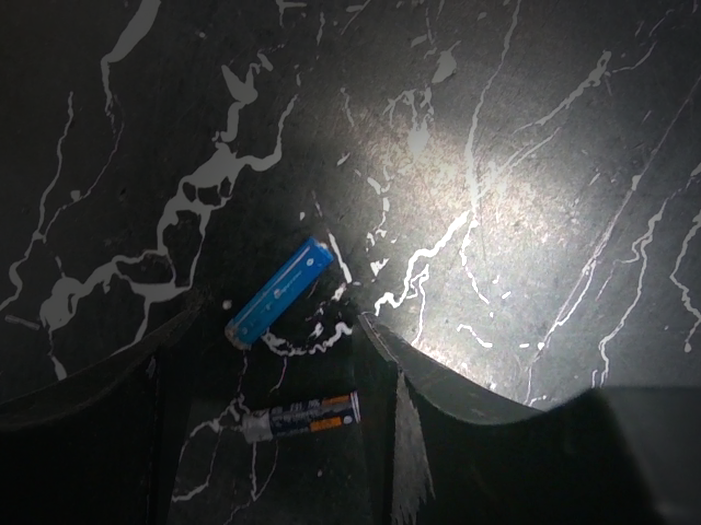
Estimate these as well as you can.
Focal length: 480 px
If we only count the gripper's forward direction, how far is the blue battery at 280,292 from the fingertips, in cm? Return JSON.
{"result_cm": 0.7}

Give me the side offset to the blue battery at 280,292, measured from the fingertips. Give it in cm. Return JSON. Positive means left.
{"left_cm": -0.2}

